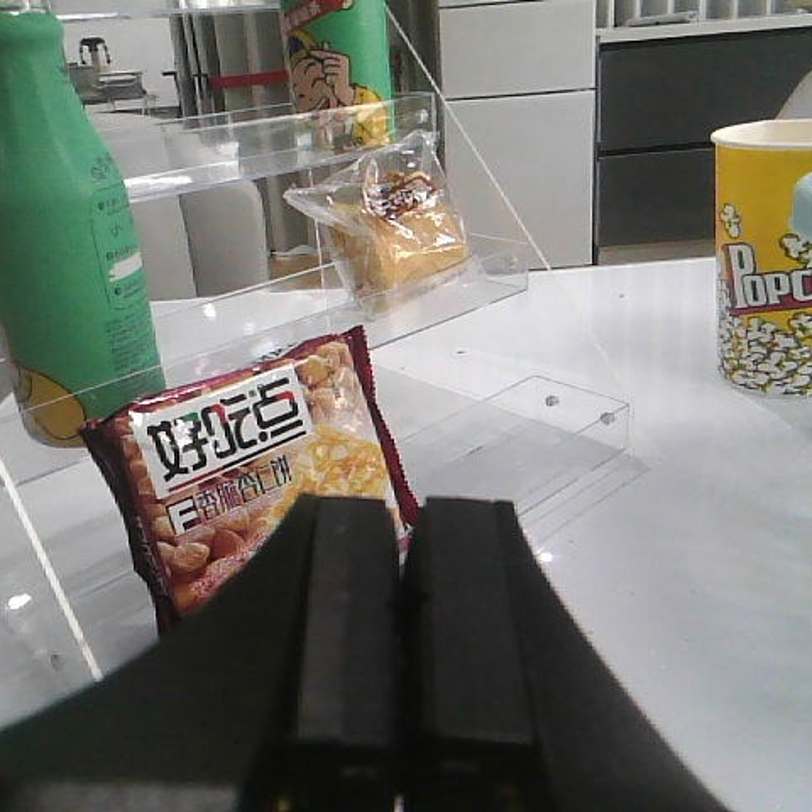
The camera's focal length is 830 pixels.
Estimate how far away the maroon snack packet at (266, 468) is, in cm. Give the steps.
Physical size ≈ 13.7 cm
Edge pixels: (126, 525), (385, 421)
Apparent size = sqrt((385 - 126)^2 + (525 - 421)^2) = 279 px
Distance = focal length * physical size / apparent size = 830 * 13.7 / 279 = 40.8 cm
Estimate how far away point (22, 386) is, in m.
0.369
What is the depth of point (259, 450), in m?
0.371
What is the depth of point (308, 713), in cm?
7.3
